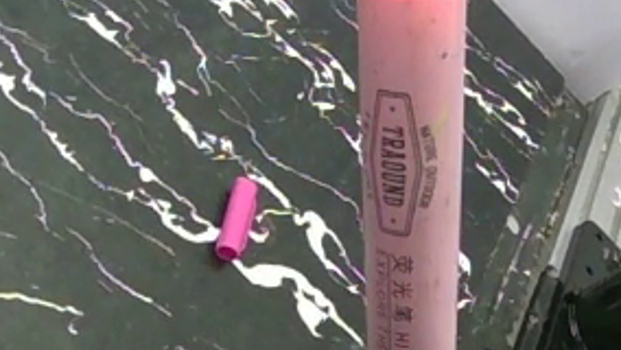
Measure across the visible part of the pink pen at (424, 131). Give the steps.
Actual size ≈ 1.0 cm
Opposite edges: (364, 131), (462, 131)
Size in the image = 462 - 364 = 98 px
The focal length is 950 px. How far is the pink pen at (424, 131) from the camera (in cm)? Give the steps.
Depth = focal length * actual size / size in the image = 950 * 1.0 / 98 = 9.7 cm
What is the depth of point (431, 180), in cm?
9.9
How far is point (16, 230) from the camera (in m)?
0.361
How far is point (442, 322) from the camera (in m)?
0.111
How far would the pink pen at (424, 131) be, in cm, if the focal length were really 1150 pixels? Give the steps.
Depth = focal length * actual size / size in the image = 1150 * 1.0 / 98 = 11.7 cm
